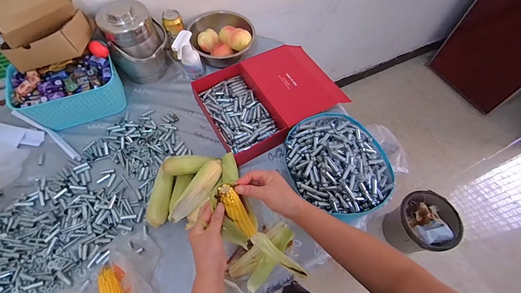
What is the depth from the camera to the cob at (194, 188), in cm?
69.8
